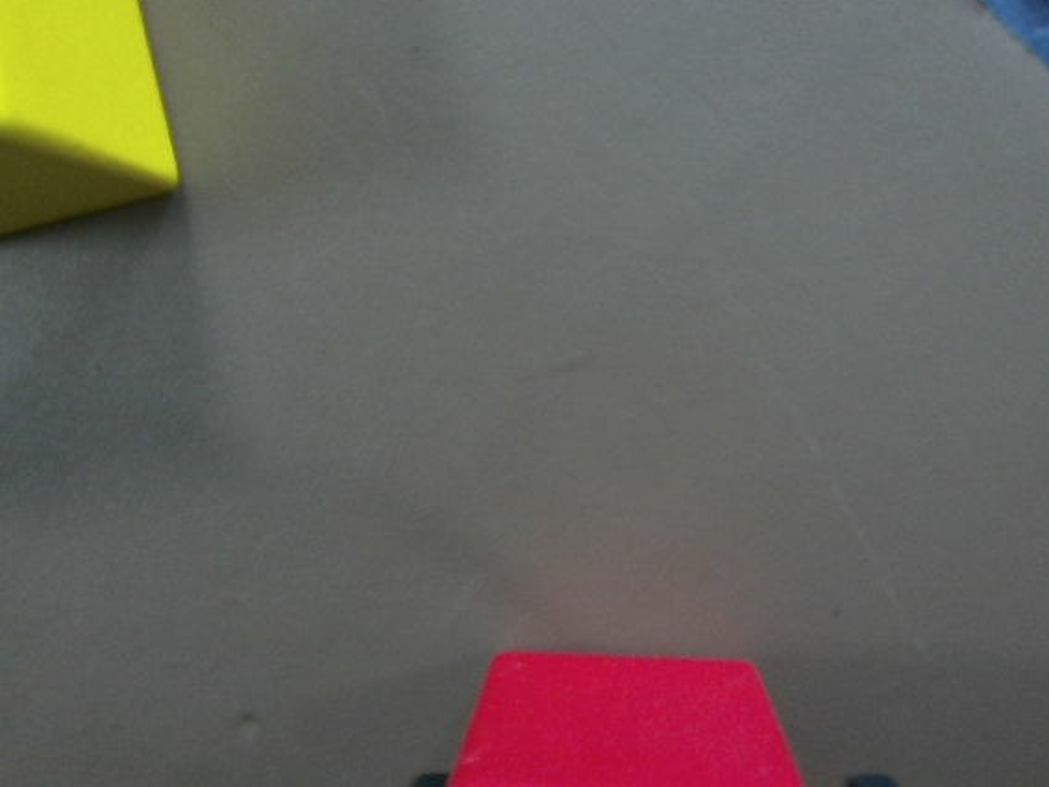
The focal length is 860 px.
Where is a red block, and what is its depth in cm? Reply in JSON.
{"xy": [561, 721], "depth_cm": 13.4}
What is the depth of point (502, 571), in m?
0.16
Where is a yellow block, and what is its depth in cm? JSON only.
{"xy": [84, 128], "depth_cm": 12.8}
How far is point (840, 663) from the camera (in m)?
0.16
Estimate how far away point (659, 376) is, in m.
0.16
